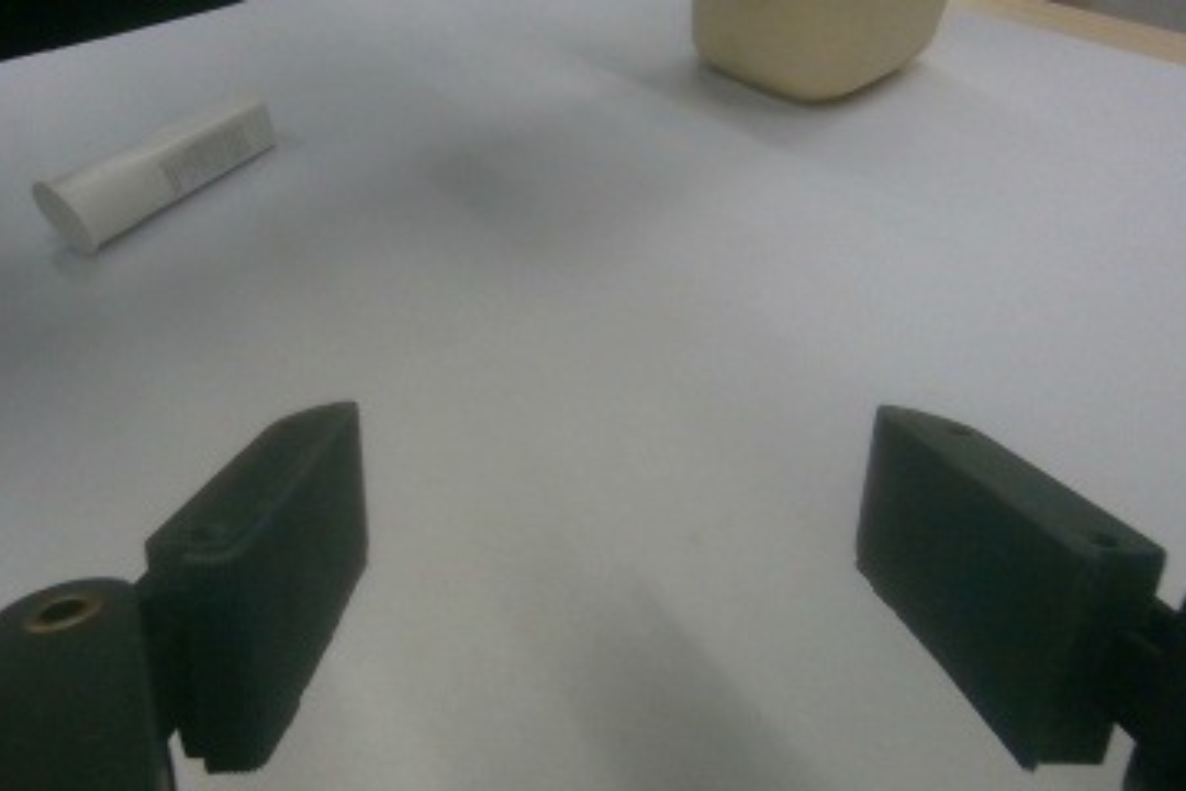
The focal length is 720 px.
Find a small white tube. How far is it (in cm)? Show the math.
Pixel: (97, 202)
Opposite edges: (51, 223), (273, 129)
Apparent span = √((273 - 51)² + (223 - 129)²) = 241 px
Physical span ≈ 9.0 cm
Depth = focal length · physical span / apparent span = 720 · 9.0 / 241 = 26.9 cm
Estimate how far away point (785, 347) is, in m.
0.20
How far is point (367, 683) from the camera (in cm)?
14.1
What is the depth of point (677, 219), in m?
0.24
